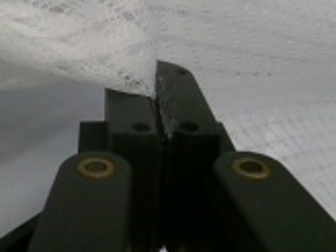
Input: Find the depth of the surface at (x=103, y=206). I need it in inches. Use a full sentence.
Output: The surface at (x=103, y=206) lies at roughly 2.6 in from the camera.
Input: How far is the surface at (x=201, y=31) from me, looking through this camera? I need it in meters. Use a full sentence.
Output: From the viewpoint of this photo, the surface at (x=201, y=31) is 0.175 m away.
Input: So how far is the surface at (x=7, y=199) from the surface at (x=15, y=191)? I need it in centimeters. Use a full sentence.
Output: As the crow flies, the surface at (x=7, y=199) to the surface at (x=15, y=191) is 0.3 cm.
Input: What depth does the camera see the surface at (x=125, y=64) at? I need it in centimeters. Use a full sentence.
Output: The depth of the surface at (x=125, y=64) is 12.0 cm.
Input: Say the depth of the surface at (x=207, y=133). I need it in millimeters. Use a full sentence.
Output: From where the picture was taken, the surface at (x=207, y=133) is about 87 mm away.
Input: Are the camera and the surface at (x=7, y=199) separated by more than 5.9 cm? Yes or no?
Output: Yes
